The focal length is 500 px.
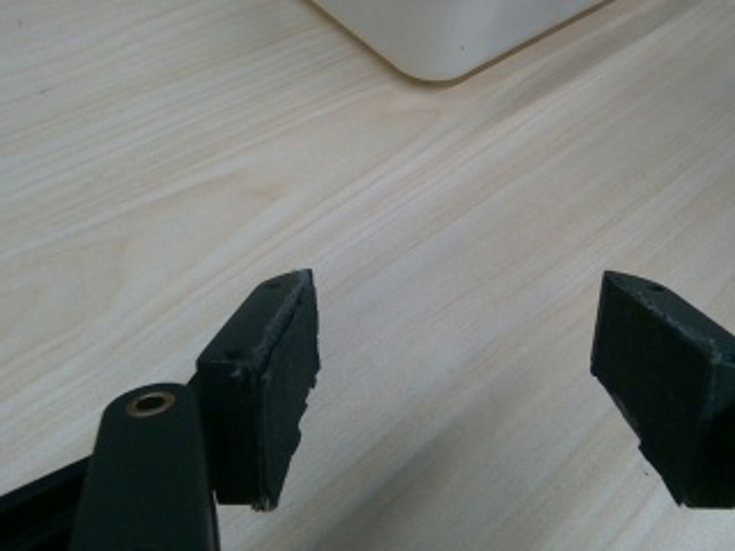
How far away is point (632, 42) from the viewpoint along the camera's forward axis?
24.3cm

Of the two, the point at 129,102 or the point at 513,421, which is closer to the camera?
the point at 513,421

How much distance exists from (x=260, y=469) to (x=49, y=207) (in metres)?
0.160

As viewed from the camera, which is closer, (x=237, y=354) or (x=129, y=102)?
(x=237, y=354)

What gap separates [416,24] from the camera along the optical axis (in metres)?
0.197

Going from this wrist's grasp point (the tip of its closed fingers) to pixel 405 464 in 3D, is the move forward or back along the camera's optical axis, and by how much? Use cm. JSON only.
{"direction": "forward", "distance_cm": 2.8}

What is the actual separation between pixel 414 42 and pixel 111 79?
0.431 feet

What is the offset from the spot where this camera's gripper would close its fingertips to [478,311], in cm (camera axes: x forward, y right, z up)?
(5.3, 1.7, -0.4)

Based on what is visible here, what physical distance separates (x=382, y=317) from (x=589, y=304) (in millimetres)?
72

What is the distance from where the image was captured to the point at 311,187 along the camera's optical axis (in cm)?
19.3

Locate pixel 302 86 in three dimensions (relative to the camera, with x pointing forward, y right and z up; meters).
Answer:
(0.224, -0.028, 0.084)

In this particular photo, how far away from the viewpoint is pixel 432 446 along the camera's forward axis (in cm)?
14.3

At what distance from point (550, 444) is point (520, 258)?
0.215ft

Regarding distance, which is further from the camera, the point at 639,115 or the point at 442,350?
the point at 639,115

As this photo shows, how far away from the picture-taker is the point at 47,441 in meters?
0.145

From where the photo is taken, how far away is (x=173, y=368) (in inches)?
6.14

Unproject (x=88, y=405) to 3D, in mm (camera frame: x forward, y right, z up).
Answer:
(151, -80, -37)

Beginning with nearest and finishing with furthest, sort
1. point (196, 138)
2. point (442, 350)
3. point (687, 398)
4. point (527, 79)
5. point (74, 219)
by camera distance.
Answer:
point (687, 398)
point (442, 350)
point (74, 219)
point (196, 138)
point (527, 79)

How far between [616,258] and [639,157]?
0.057 metres

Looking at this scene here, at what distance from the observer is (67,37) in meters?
0.239

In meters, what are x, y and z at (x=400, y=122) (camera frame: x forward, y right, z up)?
(0.212, 0.015, 0.065)

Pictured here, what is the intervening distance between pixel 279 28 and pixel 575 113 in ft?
0.480

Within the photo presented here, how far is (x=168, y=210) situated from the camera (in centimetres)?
18.7

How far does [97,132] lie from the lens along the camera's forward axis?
208mm

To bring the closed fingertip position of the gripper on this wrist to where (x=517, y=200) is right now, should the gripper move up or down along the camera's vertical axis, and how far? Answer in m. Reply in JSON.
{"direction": "up", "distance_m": 0.037}

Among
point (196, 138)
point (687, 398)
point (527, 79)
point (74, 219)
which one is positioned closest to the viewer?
point (687, 398)

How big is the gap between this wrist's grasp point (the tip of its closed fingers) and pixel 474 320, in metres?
0.054
